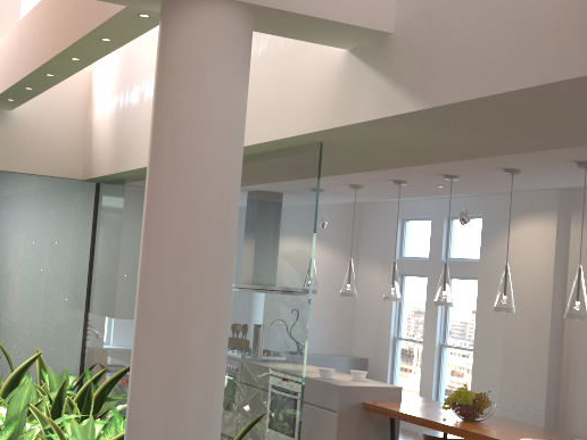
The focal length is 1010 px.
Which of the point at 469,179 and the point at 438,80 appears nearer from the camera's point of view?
the point at 438,80

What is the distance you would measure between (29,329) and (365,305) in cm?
620

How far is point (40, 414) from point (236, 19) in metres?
2.63

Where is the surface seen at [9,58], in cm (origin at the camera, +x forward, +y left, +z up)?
(639, 179, 102)

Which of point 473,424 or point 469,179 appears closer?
point 473,424

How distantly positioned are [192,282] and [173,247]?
134 mm

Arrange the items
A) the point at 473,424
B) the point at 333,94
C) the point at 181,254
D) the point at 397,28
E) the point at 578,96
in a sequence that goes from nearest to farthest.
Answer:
the point at 578,96 < the point at 181,254 < the point at 397,28 < the point at 333,94 < the point at 473,424

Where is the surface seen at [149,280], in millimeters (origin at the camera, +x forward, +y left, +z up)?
(3394, 483, -203)

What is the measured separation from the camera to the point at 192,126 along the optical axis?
133 inches

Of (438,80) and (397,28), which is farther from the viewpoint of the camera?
(397,28)

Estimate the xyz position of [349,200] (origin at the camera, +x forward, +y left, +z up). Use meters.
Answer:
(10.63, -0.59, 0.20)

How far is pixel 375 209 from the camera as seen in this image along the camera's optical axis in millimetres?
12909

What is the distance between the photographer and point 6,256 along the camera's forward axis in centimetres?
735

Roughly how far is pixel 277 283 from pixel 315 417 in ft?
12.8

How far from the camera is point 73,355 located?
24.8 feet

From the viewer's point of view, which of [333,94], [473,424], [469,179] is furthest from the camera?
[469,179]

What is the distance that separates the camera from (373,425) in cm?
820

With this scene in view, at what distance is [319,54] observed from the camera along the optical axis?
423 centimetres

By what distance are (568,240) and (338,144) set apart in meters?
5.70

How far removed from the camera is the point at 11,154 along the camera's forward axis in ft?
24.0

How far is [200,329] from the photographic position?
11.0ft

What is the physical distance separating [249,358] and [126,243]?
2.23 meters

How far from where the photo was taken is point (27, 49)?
5893mm
